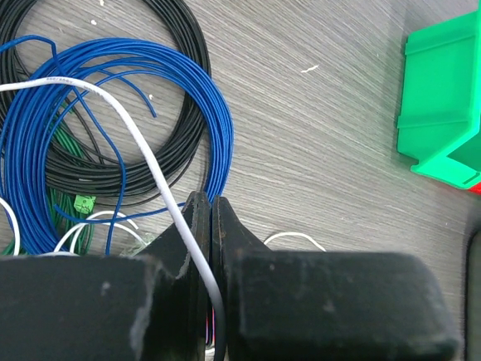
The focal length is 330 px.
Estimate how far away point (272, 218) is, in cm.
26.9
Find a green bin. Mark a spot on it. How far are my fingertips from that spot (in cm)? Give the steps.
Where the fingertips would meet: pixel (209, 203), depth ~ 14.9 cm
Green bin: pixel (439, 116), depth ~ 33.0 cm
Forward = object depth - fingertip depth = 33.0 - 14.9 = 18.1 cm
Right of the fingertips ~ 23.2 cm
Down from the fingertips ~ -6.6 cm
Total distance = sqrt(forward**2 + right**2 + down**2) = sqrt(18.1**2 + 23.2**2 + (-6.6)**2) = 30.2 cm
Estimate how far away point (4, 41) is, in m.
0.163
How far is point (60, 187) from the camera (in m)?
0.174
